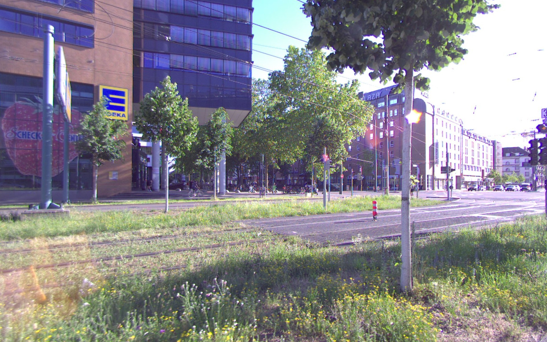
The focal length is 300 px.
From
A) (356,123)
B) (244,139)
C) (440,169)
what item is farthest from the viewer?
(440,169)

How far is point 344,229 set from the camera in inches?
380

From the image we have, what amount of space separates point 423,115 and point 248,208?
7474cm

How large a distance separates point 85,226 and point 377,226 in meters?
9.94

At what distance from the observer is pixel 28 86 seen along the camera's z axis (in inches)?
1196

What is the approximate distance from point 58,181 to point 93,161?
22.5 ft

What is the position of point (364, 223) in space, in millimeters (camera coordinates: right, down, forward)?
(3453, 1910, 11183)

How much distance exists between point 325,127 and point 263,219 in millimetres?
10546

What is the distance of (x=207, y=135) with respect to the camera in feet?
86.0

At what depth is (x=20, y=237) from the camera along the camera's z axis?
812 cm

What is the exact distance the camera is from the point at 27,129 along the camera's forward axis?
85.7 ft

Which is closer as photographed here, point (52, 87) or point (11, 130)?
point (52, 87)

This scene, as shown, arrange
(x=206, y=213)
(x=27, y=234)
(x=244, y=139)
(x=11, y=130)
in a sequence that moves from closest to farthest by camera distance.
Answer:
(x=27, y=234), (x=206, y=213), (x=11, y=130), (x=244, y=139)

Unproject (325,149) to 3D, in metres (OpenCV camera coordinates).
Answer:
(3.57, -1.44, 20.54)

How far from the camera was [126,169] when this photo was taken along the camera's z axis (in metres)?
29.7

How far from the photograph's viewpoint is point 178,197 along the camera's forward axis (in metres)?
26.6

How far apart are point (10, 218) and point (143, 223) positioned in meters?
5.08

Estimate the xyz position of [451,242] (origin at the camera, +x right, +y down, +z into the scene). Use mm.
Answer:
(4151, 1607, 6885)

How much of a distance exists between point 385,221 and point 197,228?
735cm

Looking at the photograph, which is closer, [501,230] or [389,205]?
[501,230]

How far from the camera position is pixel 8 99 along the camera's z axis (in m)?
25.9

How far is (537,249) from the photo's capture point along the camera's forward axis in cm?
546
